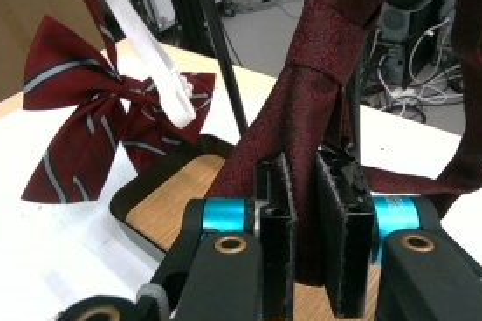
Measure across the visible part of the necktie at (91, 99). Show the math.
Actual size ≈ 12.6 cm
Endpoints: (25, 69), (182, 141)
Size in the image = √((182 - 25)² + (141 - 69)²) = 173 px
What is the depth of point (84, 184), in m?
0.274
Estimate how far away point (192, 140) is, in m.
0.302
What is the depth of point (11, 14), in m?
1.565
